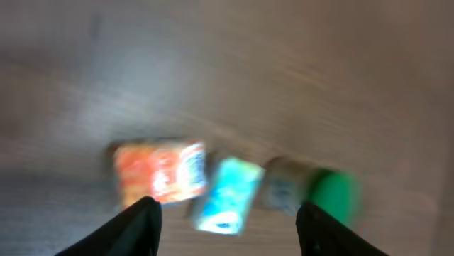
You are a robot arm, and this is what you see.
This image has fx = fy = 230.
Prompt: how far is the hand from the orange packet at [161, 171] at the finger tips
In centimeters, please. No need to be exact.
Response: 10 cm.

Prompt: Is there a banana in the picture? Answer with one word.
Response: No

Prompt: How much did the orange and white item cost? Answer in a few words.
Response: The photo can't show that.

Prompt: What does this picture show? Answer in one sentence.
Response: It is a blurry view of a brown surface with an orange and white item, a teal item and a rounded object with a green end lying in a row, with two dark gripper fingertips at the bottom edge.

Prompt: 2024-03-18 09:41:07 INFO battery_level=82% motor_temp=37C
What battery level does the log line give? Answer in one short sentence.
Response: The battery level is 82%.

